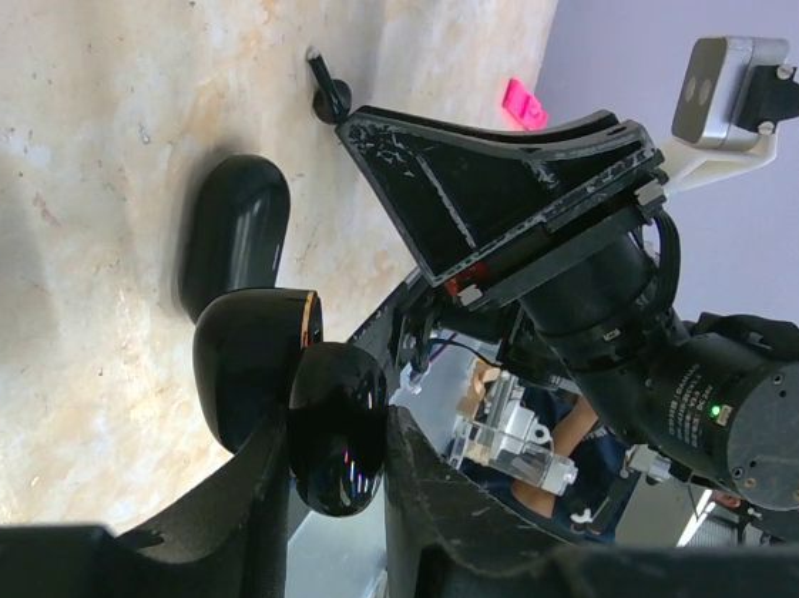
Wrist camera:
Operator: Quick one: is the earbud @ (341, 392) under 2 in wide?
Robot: yes
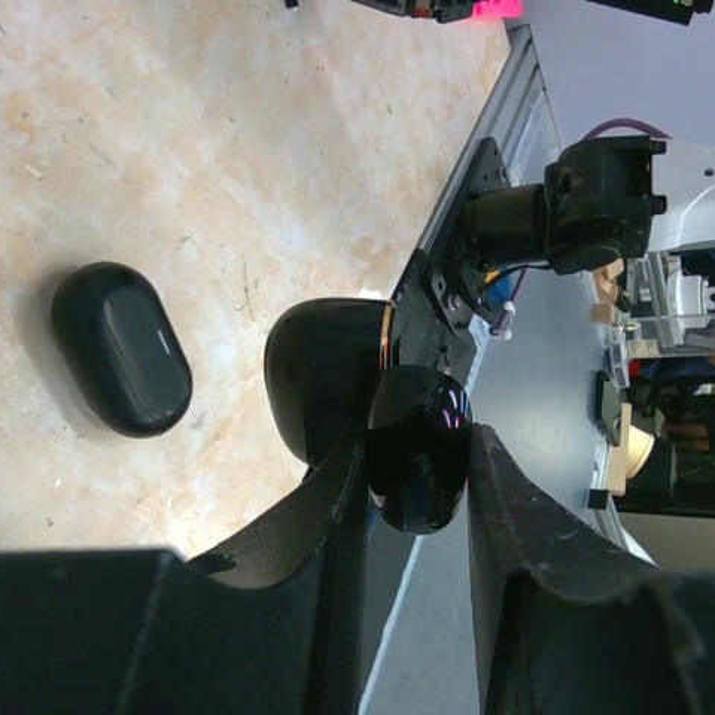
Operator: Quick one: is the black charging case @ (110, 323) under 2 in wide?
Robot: yes
